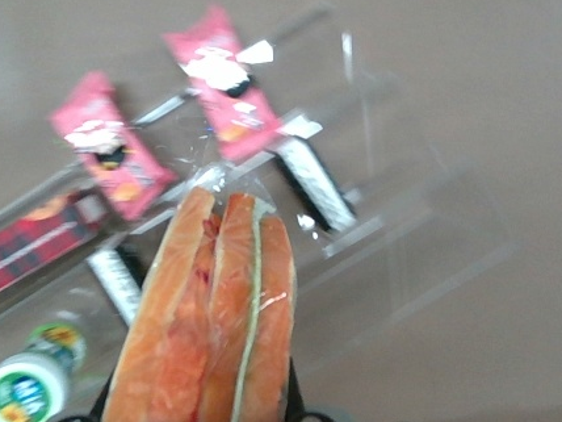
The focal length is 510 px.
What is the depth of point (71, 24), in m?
0.49
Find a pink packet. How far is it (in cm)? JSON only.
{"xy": [244, 124], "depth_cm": 44.3}
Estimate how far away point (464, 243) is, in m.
0.53
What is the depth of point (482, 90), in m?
0.51
